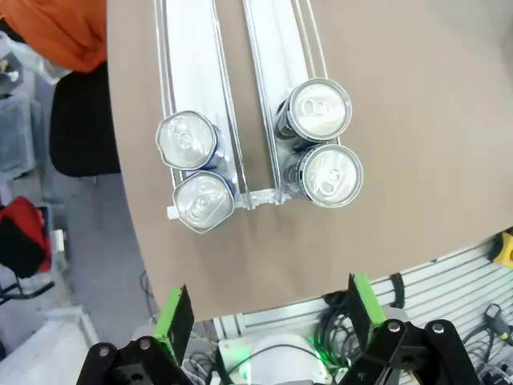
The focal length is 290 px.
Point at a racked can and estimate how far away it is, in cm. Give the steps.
Pixel: (187, 138)
Endpoints: (156, 142), (218, 138)
Size in the image = √((218 - 156)² + (142 - 138)²) = 62 px
Real size ≈ 5.3 cm
Distance = focal length × real size / size in the image = 290 × 5.3 / 62 = 24.8 cm
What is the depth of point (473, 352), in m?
0.607
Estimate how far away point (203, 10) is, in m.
0.343
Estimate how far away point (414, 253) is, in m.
0.411
